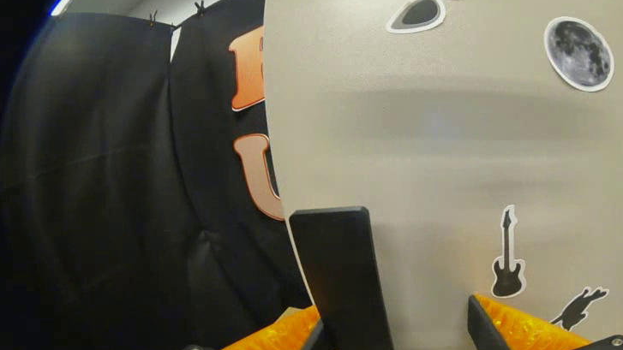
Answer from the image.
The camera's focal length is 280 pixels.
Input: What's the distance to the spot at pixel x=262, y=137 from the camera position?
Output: The distance between the lens and the spot at pixel x=262, y=137 is 29.0 inches.
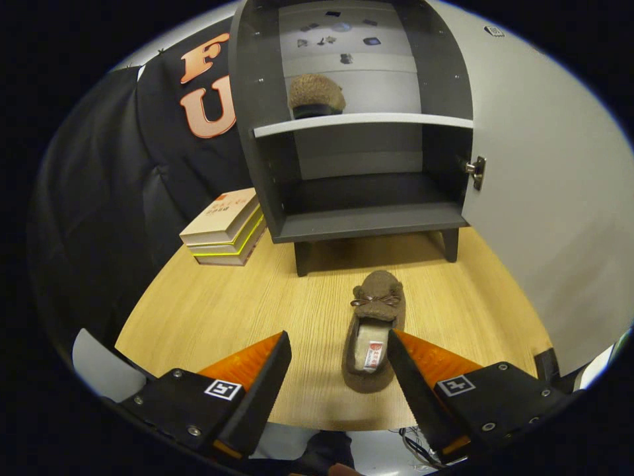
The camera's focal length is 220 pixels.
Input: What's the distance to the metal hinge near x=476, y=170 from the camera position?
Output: The distance between the lens and the metal hinge near x=476, y=170 is 9.4 inches.
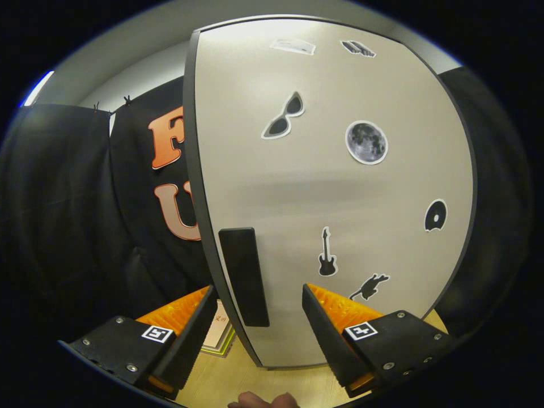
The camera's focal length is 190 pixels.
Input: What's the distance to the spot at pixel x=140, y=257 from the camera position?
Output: The distance between the lens and the spot at pixel x=140, y=257 is 26.1 inches.
